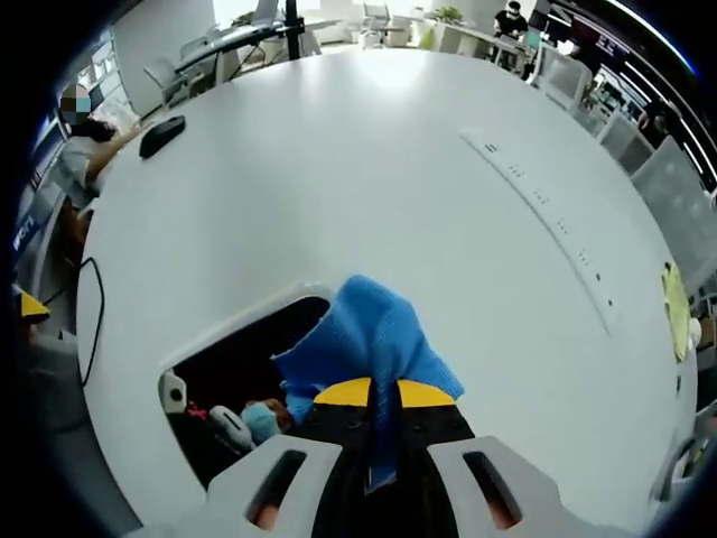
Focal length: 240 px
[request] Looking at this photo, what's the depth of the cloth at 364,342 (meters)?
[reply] That's 0.112 m.
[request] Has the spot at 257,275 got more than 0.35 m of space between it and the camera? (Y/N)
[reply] N.
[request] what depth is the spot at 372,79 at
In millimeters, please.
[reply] It's roughly 307 mm from the lens.
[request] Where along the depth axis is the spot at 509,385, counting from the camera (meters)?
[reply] Estimated at 0.132 m.
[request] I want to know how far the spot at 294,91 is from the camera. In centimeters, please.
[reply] Estimated at 27.9 cm.
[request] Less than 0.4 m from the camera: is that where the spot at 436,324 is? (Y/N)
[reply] Y.
